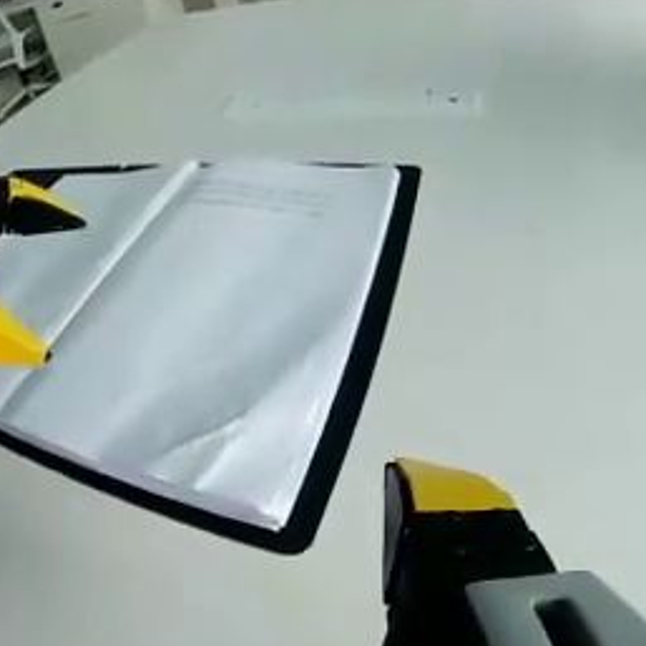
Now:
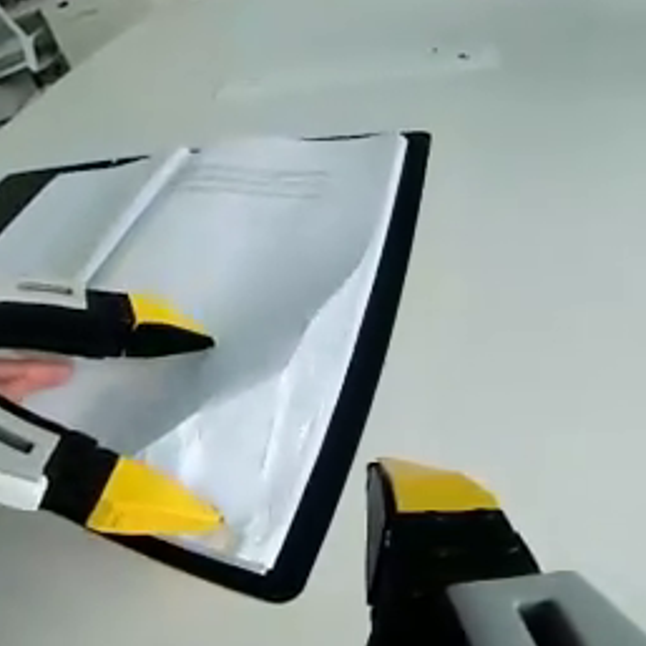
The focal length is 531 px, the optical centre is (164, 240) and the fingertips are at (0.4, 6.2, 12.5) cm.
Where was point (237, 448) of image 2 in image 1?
[245, 436]
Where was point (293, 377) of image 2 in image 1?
[294, 379]
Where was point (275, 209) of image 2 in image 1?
[281, 225]
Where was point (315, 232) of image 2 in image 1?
[317, 248]
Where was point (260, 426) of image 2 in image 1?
[265, 418]
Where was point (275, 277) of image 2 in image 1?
[280, 287]
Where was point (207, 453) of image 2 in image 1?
[216, 439]
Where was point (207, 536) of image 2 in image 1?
[219, 501]
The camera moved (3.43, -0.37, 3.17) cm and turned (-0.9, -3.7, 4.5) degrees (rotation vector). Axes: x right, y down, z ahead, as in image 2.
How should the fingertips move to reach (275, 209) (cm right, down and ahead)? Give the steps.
In image 1: (281, 225)
Lens distortion: small
Without the rotation = (281, 225) rotated by (0.9, 3.7, -4.5) degrees = (316, 206)
Shift in x = 316 − 275 = 41 px
Pixels from centre = 316 − 164 = 152 px
Depth = (focal length × move right − pixels from centre × move ahead) ÷ shift = (531 × 3.43 − 152 × 3.17) ÷ 41 = (1821.33 − 481.84) ÷ 41 = 1339.49 ÷ 41 = 32.7 cm
Right of the camera ≈ 7.0 cm
Down from the camera ≈ -1.9 cm
Offset = (right, down, depth) − fingertips = (7.0, -1.9, 32.7) − (0.4, 6.2, 12.5) = (6.6, -8.1, 20.2) cm
Would the fingertips close on that exact spot? no
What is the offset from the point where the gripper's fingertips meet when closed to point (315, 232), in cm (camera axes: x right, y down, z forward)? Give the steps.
In image 1: (317, 248)
Lens distortion: small
Without the rotation = (317, 248) rotated by (0.9, 3.7, -4.5) degrees = (355, 226)
Shift in x = 355 − 315 = 40 px
Pixels from centre = 355 − 164 = 191 px
Depth = (focal length × move right − pixels from centre × move ahead) ÷ shift = (531 × 3.43 − 191 × 3.17) ÷ 40 = (1821.33 − 605.47) ÷ 40 = 1215.86 ÷ 40 = 30.4 cm
Right of the camera ≈ 8.9 cm
Down from the camera ≈ -0.5 cm
Offset = (right, down, depth) − fingertips = (8.9, -0.5, 30.4) − (0.4, 6.2, 12.5) = (8.5, -6.7, 17.9) cm
Would the fingertips close on that exact spot? no
